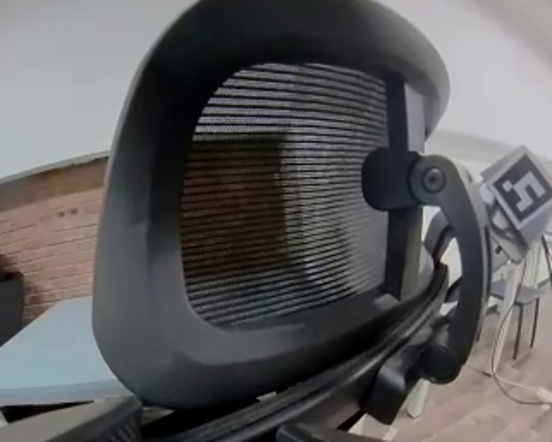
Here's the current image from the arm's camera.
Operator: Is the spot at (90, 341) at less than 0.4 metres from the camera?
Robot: No
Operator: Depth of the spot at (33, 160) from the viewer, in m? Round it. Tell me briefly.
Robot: Roughly 0.82 metres from the viewpoint.
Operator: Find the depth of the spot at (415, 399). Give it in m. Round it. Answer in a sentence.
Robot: I'd estimate 1.02 metres.
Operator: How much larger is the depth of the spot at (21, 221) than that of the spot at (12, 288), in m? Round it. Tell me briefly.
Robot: Looks like 0.12 metres.
